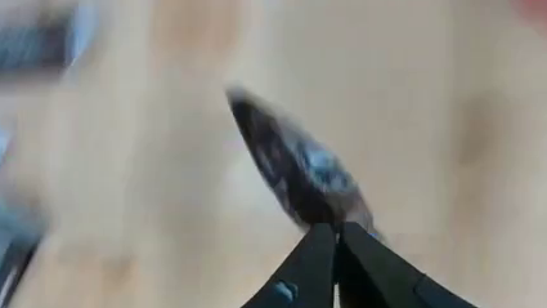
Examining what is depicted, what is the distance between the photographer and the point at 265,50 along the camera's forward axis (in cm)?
18.4

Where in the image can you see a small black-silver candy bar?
(300, 170)

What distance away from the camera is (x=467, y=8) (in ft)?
0.587

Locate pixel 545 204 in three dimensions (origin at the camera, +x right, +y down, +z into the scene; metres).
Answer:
(0.116, 0.021, 0.169)

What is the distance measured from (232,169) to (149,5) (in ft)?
0.264

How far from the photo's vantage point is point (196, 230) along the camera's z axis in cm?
18.0

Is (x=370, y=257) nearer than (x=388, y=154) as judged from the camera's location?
Yes

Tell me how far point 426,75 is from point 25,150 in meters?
0.177

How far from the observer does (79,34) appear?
0.191 meters

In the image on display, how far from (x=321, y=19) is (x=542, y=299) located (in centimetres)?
15.3

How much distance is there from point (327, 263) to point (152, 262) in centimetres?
12.1

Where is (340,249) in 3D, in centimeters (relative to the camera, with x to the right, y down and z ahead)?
(1.5, 2.1, 9.0)

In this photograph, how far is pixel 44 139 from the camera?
7.41 inches

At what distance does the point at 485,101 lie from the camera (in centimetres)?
17.5

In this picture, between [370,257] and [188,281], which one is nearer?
[370,257]

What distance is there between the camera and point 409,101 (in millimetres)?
178

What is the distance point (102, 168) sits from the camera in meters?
0.185
